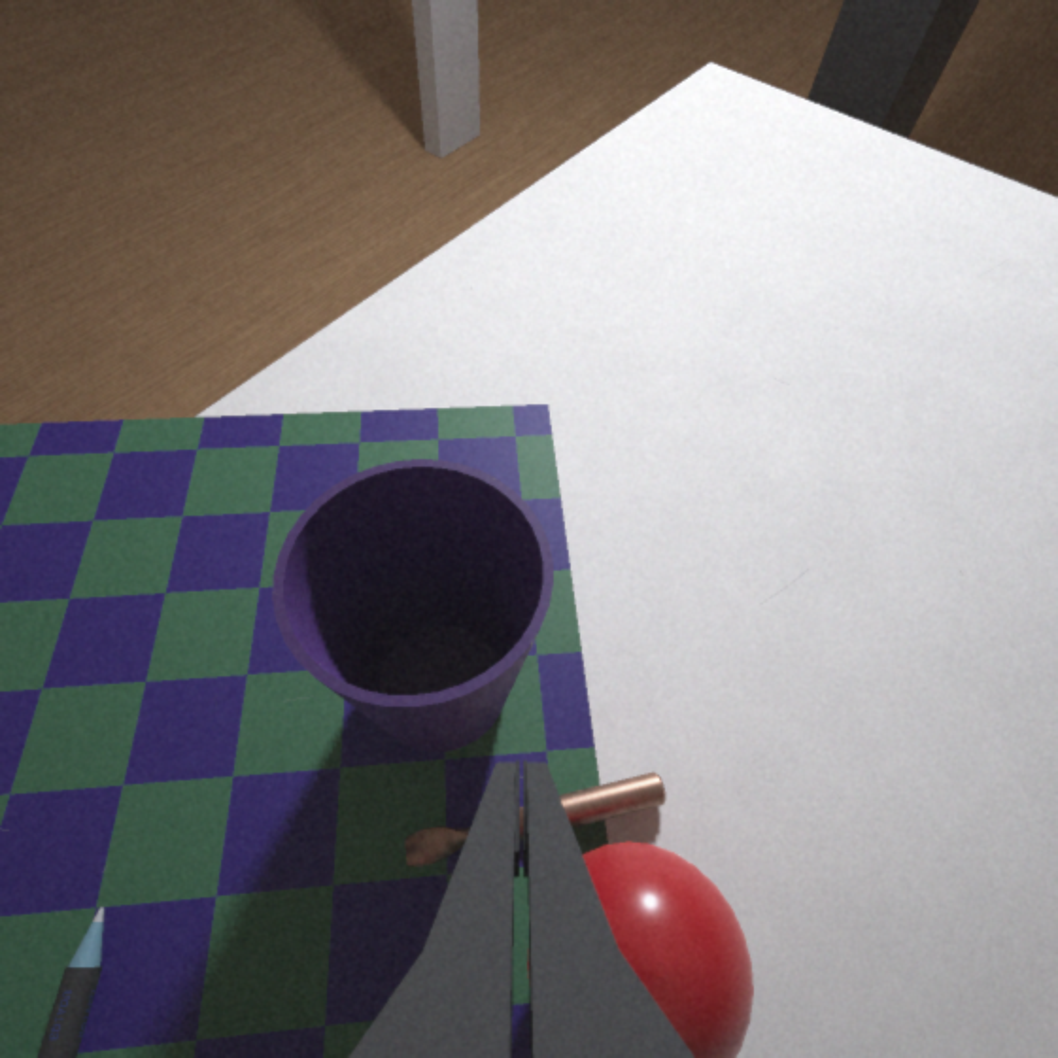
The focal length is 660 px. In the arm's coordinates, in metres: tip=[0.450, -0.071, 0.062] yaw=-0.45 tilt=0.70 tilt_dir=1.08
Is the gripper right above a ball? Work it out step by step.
Ball: pixel (679, 943)
Where the gripper would land if lowered straight down: (510, 838)
Gap right in the image ~ 0.043 m
Gap up in the image ~ -0.032 m
Image right, in the arm's axes = (cos(yaw), sin(yaw)) = (cos(-0.45), sin(-0.45)) = (0.900, -0.435)
Image up, in the arm's axes = (-sin(yaw), cos(yaw)) = (0.435, 0.900)
Move = gap right * image right + gap up * image up = 0.043 * (0.900, -0.435) + (-0.032) * (0.435, 0.900) = (0.025, -0.048) m
Goal = tip + move = (0.450, -0.071) + (0.025, -0.048) = (0.475, -0.119) m
Distance to move = sqrt(0.025**2 + (-0.048)**2) = 0.054 m
Lined up (within 0.02 m)? 0.054 >= 0.02, so no
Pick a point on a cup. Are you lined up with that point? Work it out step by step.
Cup: pixel (416, 596)
Where the gripper would land if lowered straight down: (510, 838)
Gap right in the image ~ -0.040 m
Gap up in the image ~ 0.086 m
Image right, in the arm's axes = (cos(yaw), sin(yaw)) = (cos(-0.45), sin(-0.45)) = (0.900, -0.435)
Image up, in the arm's axes = (-sin(yaw), cos(yaw)) = (0.435, 0.900)
Move = gap right * image right + gap up * image up = -0.040 * (0.900, -0.435) + 0.086 * (0.435, 0.900) = (0.001, 0.095) m
Goal = tip + move = (0.450, -0.071) + (0.001, 0.095) = (0.451, 0.024) m
Distance to move = sqrt(0.001**2 + 0.095**2) = 0.095 m
Lined up (within 0.02 m)? 0.095 >= 0.02, so no
